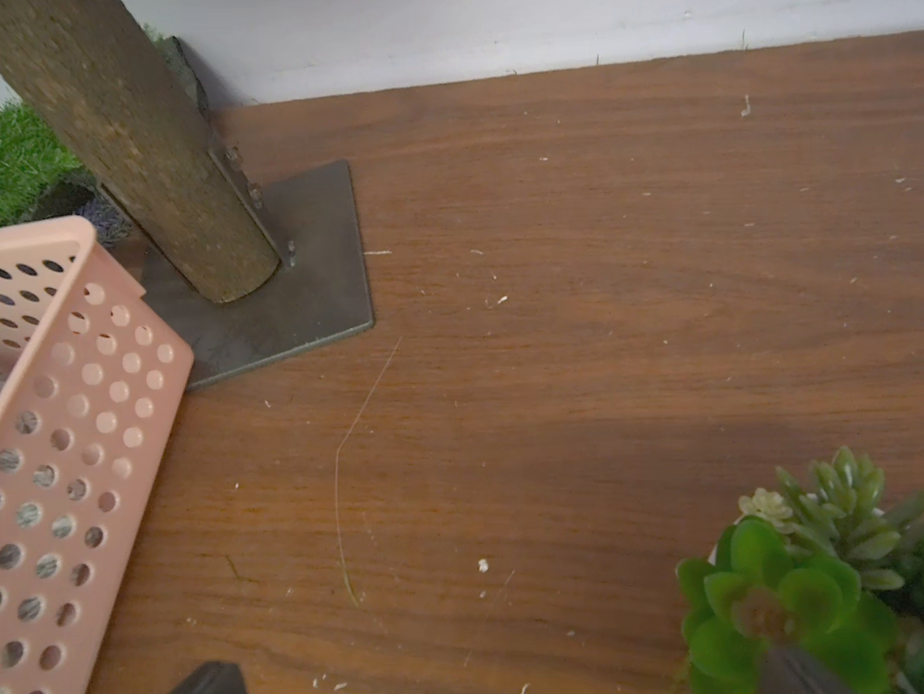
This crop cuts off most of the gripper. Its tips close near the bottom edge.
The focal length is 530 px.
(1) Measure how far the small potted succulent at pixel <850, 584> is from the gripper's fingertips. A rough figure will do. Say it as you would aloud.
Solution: four inches
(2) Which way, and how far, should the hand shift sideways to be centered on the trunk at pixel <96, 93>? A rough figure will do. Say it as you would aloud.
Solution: left six inches
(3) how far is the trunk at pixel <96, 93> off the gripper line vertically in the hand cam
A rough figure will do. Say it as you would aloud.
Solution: up four inches
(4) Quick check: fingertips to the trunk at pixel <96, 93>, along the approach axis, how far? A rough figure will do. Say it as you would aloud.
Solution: seven inches
